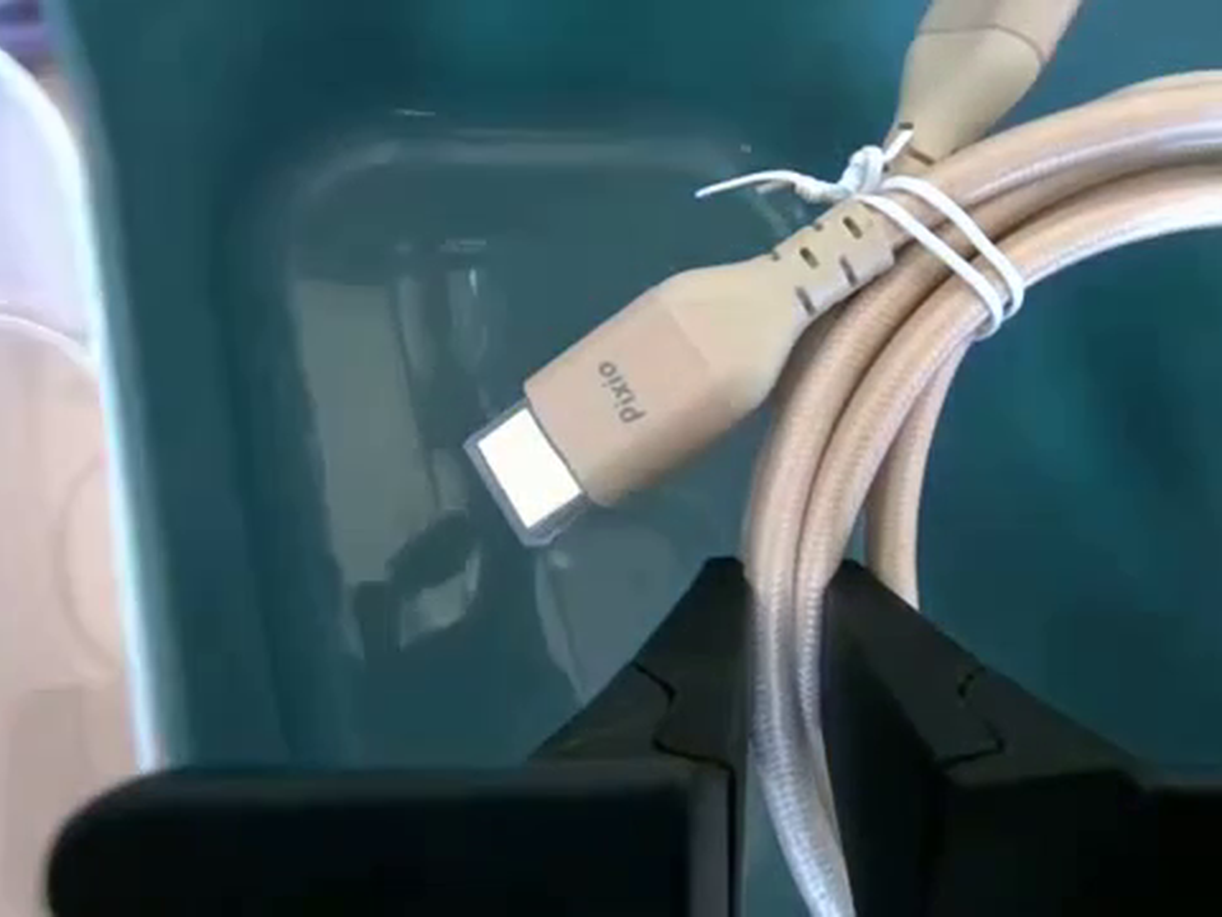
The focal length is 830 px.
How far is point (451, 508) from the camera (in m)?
0.186
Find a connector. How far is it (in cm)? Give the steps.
Pixel: (668, 373)
Edge pixels: (498, 501), (880, 217)
Span in pixels = √((880 - 498)² + (501 - 217)²) = 476 px
True span ≈ 5.8 cm
Distance from the camera = focal length × true span / span in pixels = 830 × 5.8 / 476 = 10.1 cm
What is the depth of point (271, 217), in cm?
17.9
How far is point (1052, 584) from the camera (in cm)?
20.0
